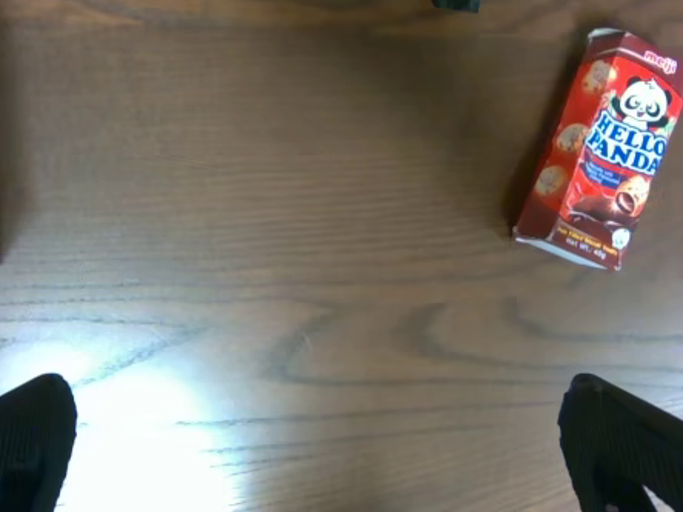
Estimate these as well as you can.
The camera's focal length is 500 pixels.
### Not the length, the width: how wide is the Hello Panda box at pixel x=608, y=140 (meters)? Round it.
It's about 0.07 meters across.

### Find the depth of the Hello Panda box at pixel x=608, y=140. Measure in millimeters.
Around 316 millimeters.

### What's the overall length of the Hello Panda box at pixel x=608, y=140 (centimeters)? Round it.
It measures roughly 14 centimeters.

